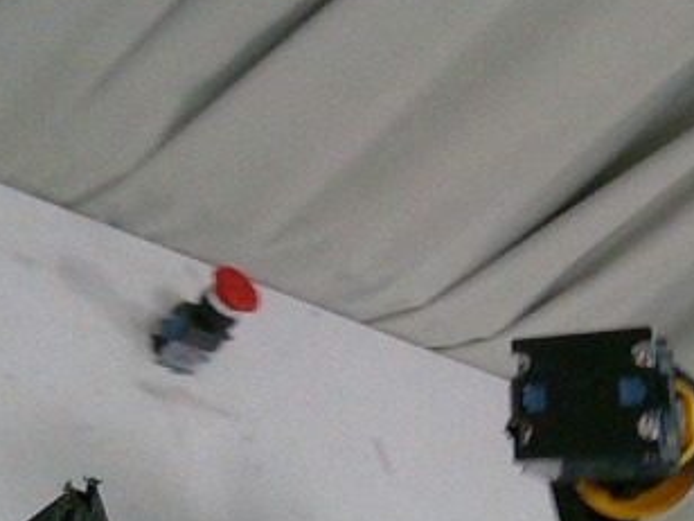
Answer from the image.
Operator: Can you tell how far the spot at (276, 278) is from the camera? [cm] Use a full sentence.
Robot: From the viewpoint of this photo, the spot at (276, 278) is 77.6 centimetres away.
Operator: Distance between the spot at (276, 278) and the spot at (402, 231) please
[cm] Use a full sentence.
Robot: The spot at (276, 278) and the spot at (402, 231) are 11.5 centimetres apart.
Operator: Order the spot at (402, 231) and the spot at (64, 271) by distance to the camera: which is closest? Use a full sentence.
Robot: Of the spot at (402, 231) and the spot at (64, 271), nearest the camera position is the spot at (64, 271).
